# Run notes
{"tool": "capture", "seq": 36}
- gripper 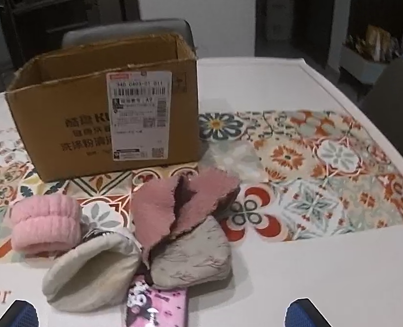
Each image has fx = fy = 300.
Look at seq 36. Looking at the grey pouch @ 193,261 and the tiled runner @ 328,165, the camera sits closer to the grey pouch.
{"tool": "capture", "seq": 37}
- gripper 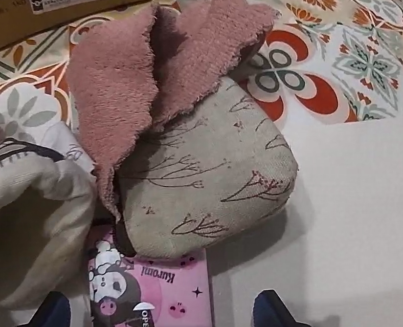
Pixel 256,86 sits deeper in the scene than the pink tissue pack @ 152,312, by 0.084m.
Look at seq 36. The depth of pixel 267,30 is 3.391m.
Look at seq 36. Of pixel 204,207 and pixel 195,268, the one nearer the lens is pixel 195,268.
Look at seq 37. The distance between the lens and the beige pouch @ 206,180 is 0.121m.
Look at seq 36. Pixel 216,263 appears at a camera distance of 0.244m.
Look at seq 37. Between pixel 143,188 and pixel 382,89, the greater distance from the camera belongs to pixel 382,89.
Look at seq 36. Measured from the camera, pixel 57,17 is 2.888m away.
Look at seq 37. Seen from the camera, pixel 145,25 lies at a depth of 0.132m.
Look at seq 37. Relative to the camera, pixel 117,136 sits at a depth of 0.125m.
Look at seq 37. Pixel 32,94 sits 0.183m from the camera.
